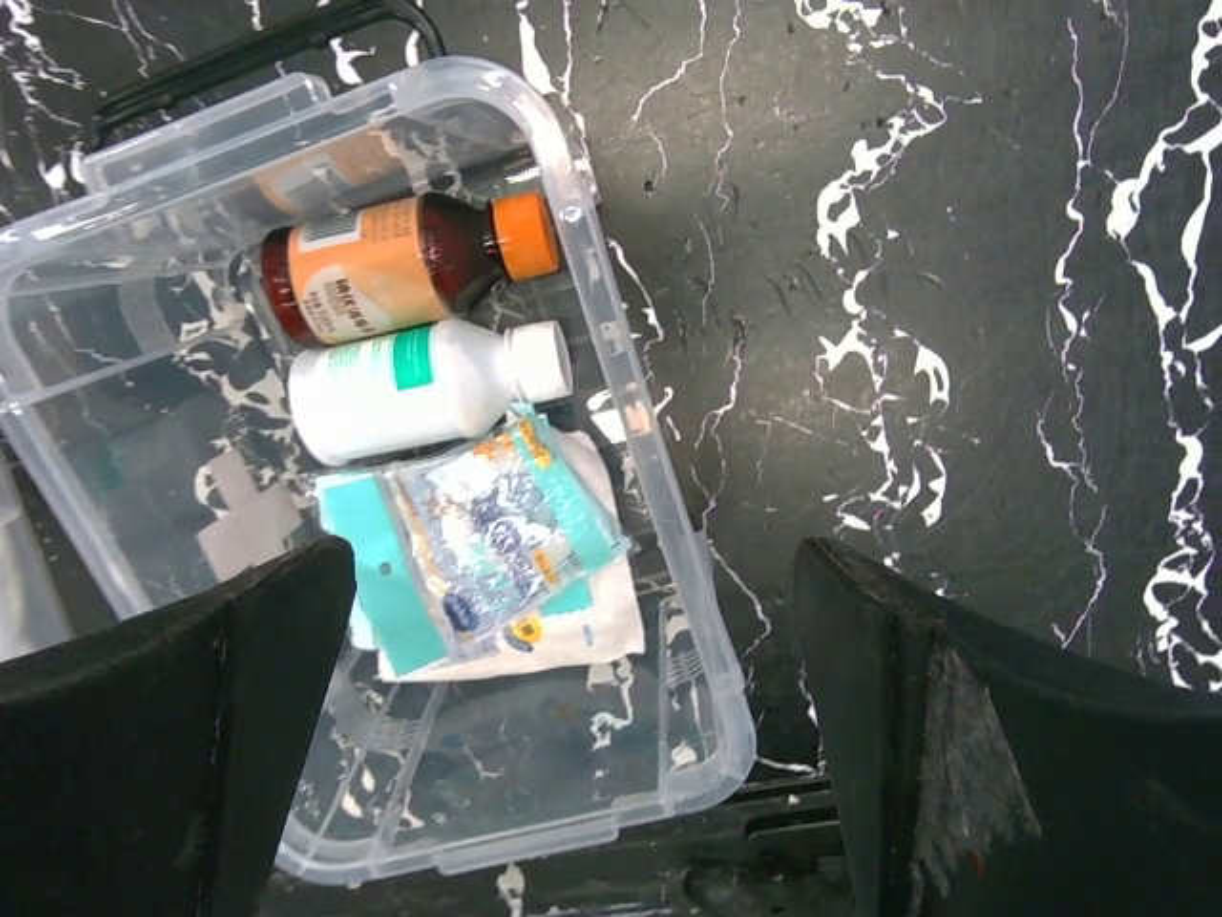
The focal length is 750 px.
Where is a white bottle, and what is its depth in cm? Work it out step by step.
Location: (430, 383)
Endpoints: (292, 416), (566, 354)
Span in the image = √((566 - 292)² + (416 - 354)²) = 281 px
Actual span ≈ 10.3 cm
Distance from the camera = focal length · actual span / span in the image = 750 · 10.3 / 281 = 27.5 cm
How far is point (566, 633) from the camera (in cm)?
29.6
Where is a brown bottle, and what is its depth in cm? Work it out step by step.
Location: (409, 262)
Endpoints: (394, 201), (422, 324)
Span in the image = √((422 - 394)² + (324 - 201)²) = 126 px
Actual span ≈ 4.2 cm
Distance from the camera = focal length · actual span / span in the image = 750 · 4.2 / 126 = 25.0 cm
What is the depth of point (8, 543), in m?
0.346
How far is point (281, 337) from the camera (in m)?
0.311
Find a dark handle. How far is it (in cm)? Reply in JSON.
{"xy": [302, 33], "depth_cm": 27.2}
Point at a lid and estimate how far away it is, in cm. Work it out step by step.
Location: (520, 218)
Endpoints: (515, 197), (535, 275)
Span in the image = √((535 - 515)² + (275 - 197)²) = 81 px
Actual span ≈ 2.7 cm
Distance from the camera = focal length · actual span / span in the image = 750 · 2.7 / 81 = 25.0 cm
